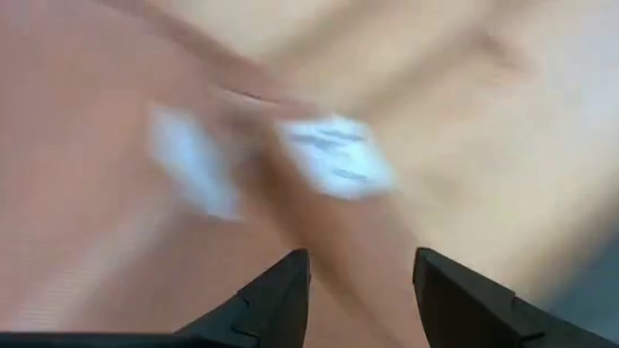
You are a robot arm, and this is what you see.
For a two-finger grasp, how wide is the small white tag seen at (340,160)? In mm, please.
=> 38
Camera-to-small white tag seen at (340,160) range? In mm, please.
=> 181
